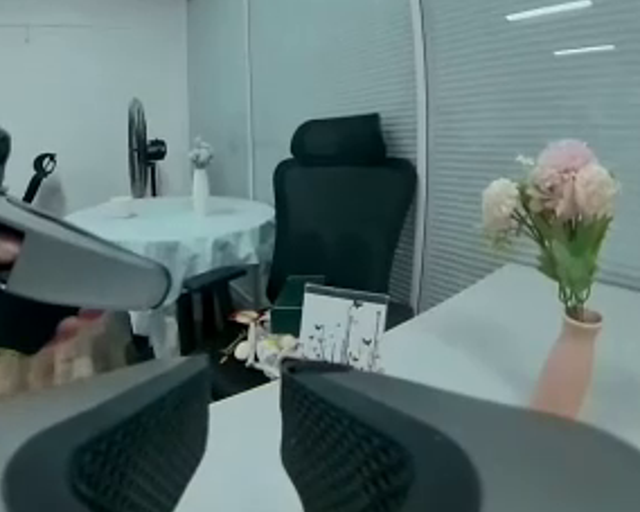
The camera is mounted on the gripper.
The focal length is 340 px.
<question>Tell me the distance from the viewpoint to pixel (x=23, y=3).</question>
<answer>1.53 m</answer>
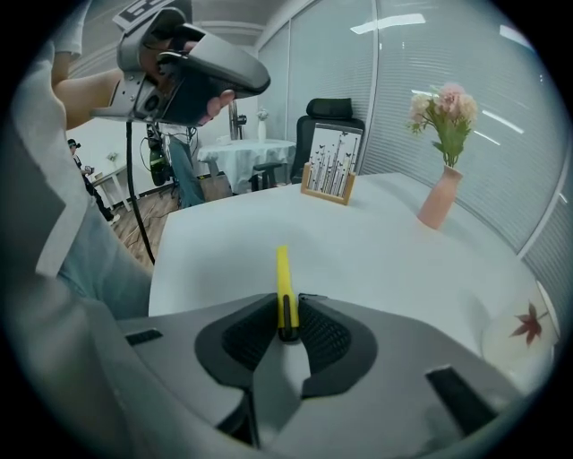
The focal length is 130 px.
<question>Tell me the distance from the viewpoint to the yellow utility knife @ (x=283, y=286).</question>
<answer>0.12 m</answer>
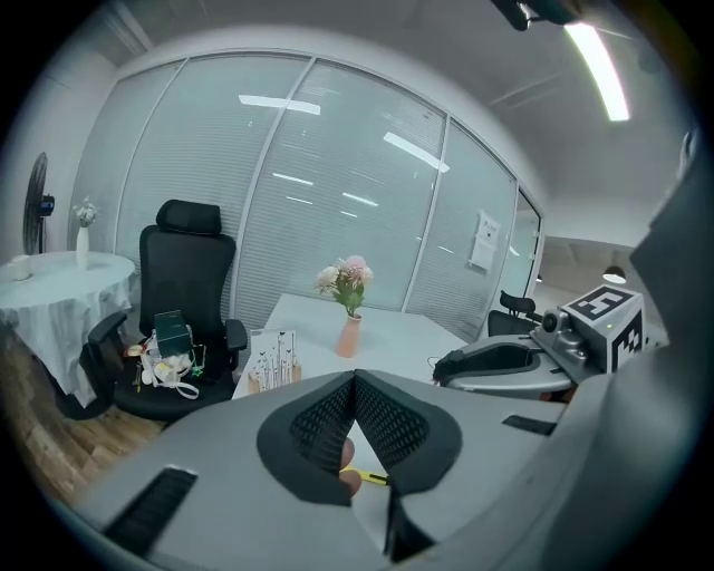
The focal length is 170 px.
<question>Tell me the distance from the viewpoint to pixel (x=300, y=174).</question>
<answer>0.82 m</answer>
